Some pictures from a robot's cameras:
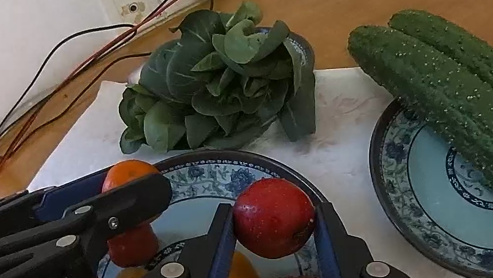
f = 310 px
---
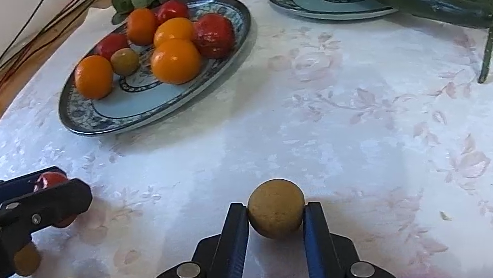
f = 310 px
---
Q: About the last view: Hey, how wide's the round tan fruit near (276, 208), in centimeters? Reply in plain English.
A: 2.2 cm
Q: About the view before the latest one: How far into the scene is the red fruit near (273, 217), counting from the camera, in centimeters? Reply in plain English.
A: Estimated at 10.5 cm.
